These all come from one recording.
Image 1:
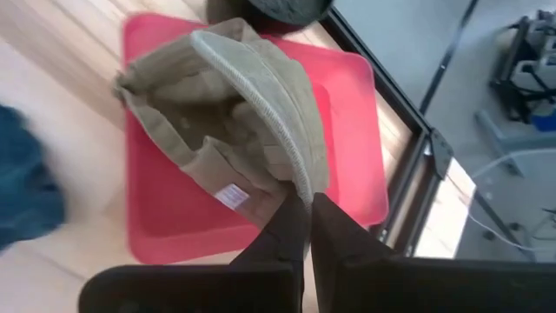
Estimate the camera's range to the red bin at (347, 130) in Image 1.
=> 37.3 cm
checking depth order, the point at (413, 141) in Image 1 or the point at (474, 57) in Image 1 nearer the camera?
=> The point at (413, 141) in Image 1
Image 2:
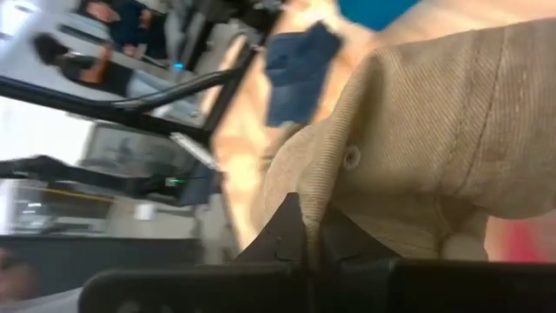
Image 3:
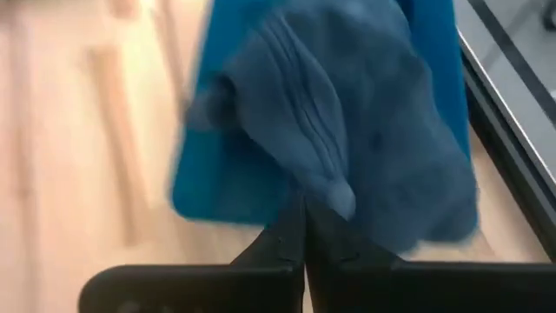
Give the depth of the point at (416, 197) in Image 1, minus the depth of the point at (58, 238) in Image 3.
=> 20.0 cm
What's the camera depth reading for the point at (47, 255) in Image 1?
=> 21.7 cm
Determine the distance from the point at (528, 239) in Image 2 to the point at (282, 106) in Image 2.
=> 36.4 cm
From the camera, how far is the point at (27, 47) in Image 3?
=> 28.6 cm
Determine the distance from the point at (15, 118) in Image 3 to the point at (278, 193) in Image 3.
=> 25.8 cm
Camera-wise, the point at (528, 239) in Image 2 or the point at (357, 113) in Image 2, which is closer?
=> The point at (357, 113) in Image 2
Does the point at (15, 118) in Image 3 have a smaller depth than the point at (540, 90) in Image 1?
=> Yes
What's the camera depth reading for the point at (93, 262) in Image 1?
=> 23.1 cm
